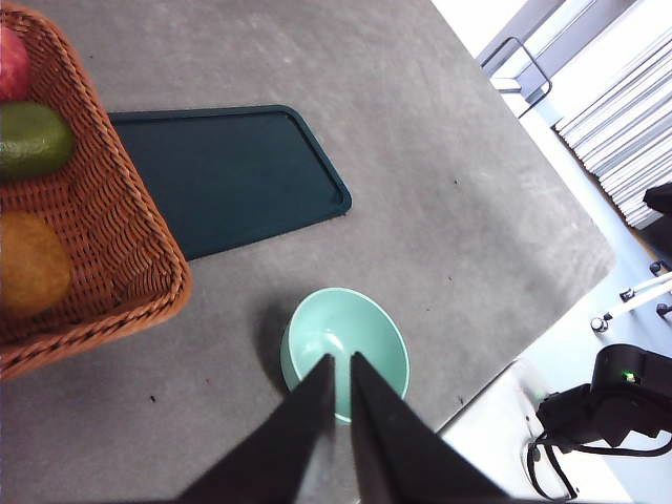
the bowl located at [341, 316] distance from fingertips:
13.1in
